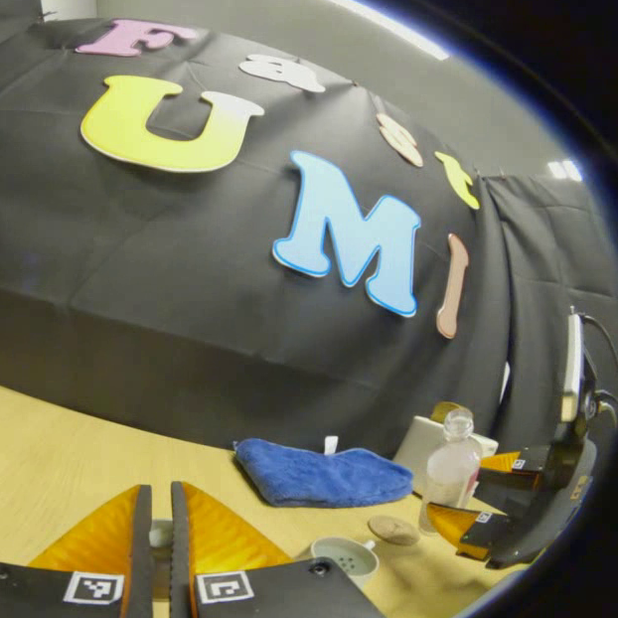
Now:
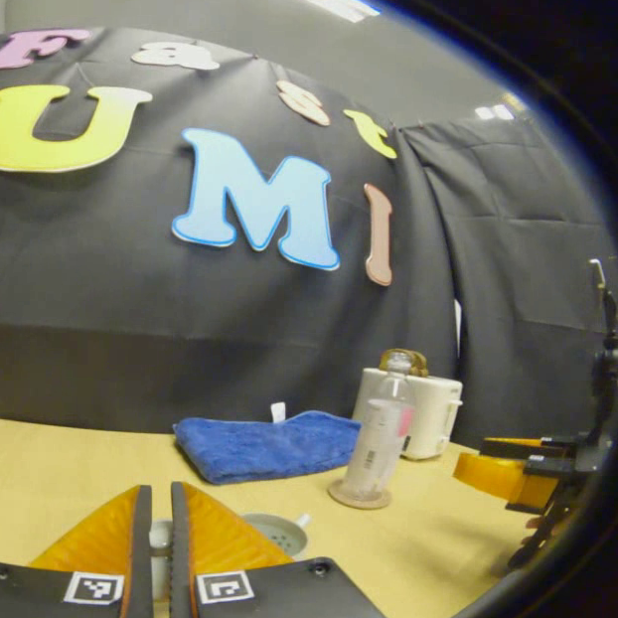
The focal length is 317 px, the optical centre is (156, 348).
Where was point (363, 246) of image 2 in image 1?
[438, 297]
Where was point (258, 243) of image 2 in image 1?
[349, 279]
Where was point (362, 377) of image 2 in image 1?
[411, 423]
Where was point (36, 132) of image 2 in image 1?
[149, 126]
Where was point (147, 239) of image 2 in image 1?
[246, 256]
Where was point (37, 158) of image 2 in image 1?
[151, 153]
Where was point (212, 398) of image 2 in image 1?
[275, 422]
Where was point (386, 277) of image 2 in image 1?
[451, 330]
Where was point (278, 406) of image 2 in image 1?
[331, 439]
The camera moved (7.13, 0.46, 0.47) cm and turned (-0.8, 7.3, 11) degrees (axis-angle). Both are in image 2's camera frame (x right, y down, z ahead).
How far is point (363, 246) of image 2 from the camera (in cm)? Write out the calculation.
Same point in image 1: (438, 297)
Lens distortion: too large to triangulate
Depth ≈ 58.7 cm
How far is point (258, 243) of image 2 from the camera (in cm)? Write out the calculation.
Same point in image 1: (349, 279)
Lens distortion: too large to triangulate
Depth ≈ 55.4 cm
